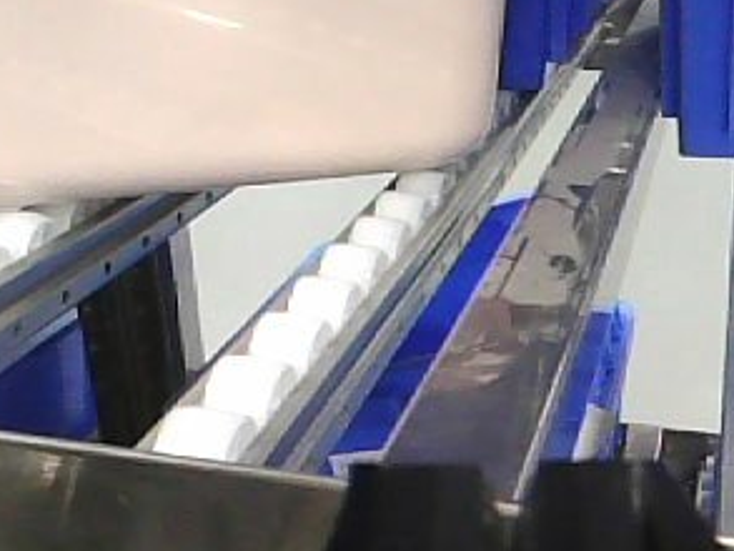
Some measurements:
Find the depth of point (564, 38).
30.1 inches
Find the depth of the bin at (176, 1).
19.5 inches
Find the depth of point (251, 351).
16.7 inches
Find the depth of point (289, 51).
20.6 inches
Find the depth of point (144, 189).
21.4 inches
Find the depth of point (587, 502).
4.2 inches
